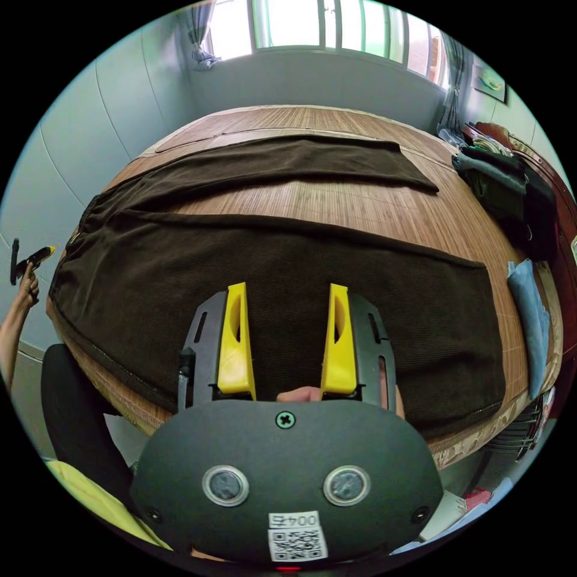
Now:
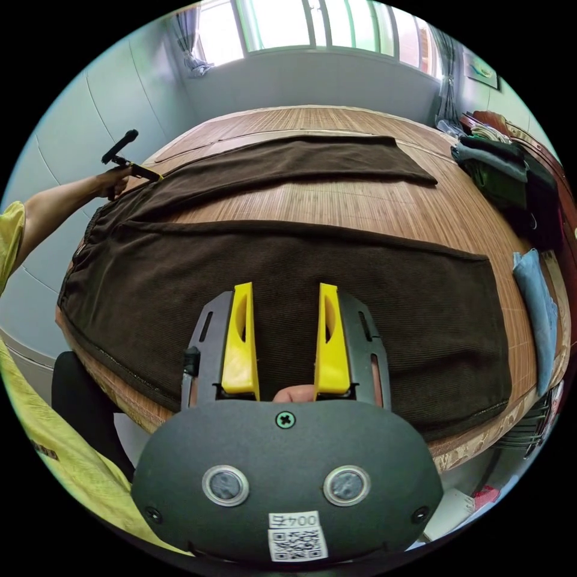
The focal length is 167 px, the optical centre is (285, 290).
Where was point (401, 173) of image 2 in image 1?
[405, 179]
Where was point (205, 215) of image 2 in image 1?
[209, 207]
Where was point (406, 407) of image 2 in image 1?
[409, 406]
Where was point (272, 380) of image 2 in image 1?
[280, 380]
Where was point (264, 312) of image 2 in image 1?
[273, 310]
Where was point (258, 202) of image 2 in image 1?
[265, 197]
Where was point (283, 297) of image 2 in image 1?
[293, 296]
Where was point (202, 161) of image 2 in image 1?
[206, 153]
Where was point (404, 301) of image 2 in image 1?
[408, 304]
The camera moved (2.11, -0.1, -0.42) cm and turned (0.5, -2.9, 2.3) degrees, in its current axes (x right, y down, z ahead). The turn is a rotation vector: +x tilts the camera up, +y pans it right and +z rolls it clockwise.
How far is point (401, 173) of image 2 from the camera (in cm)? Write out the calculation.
Match in image 1: (405, 179)
Lens distortion: too large to triangulate
Depth by eye ≈ 30.4 cm
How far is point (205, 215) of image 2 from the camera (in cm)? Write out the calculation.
Match in image 1: (209, 207)
Lens distortion: too large to triangulate
Depth by eye ≈ 29.3 cm
